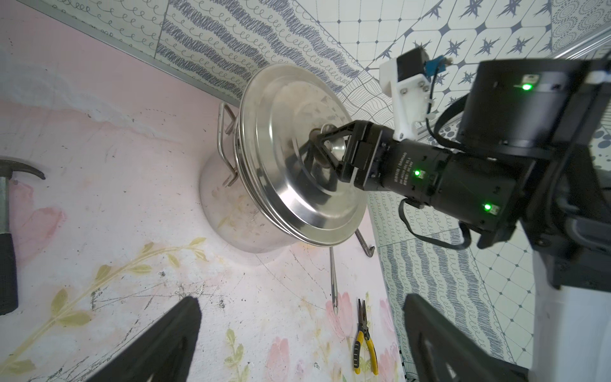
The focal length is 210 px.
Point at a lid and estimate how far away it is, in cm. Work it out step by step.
Position in the image: (315, 206)
Endpoints: (278, 64), (315, 245)
Size in the image = sqrt((315 - 278)**2 + (245 - 64)**2) = 185 px
True size ~ 24.5 cm
Distance from the camera = focal length * true size / size in the image = 210 * 24.5 / 185 = 27.8 cm
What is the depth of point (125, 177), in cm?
35.0
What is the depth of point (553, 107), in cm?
14.0
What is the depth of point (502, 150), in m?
0.16
